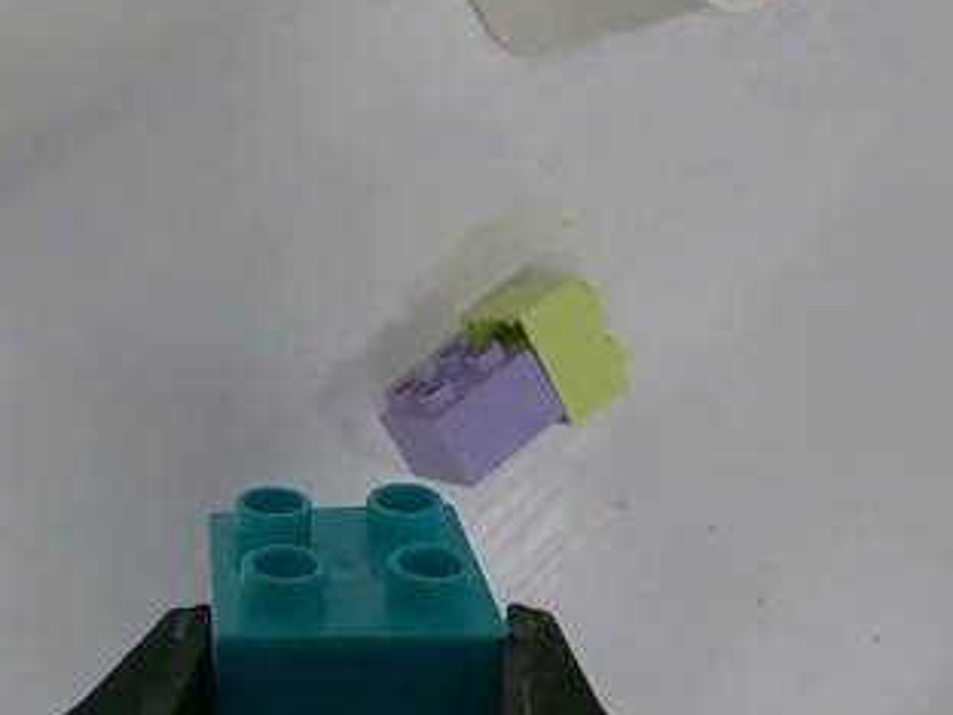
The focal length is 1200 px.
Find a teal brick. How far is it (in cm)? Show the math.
Position in the image: (355, 621)
Opposite edges: (215, 636), (506, 630)
Size in pixels = sqrt((506 - 215)^2 + (636 - 630)^2) = 291 px
Physical size ≈ 3.2 cm
Depth = focal length * physical size / size in pixels = 1200 * 3.2 / 291 = 13.2 cm
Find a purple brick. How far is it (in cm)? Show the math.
Position in the image: (478, 401)
Opposite edges: (404, 455), (537, 362)
Size in pixels = sqrt((537 - 404)^2 + (455 - 362)^2) = 162 px
Physical size ≈ 4.0 cm
Depth = focal length * physical size / size in pixels = 1200 * 4.0 / 162 = 29.6 cm
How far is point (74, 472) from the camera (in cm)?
27.9
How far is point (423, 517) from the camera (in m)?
0.149
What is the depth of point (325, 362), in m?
0.301
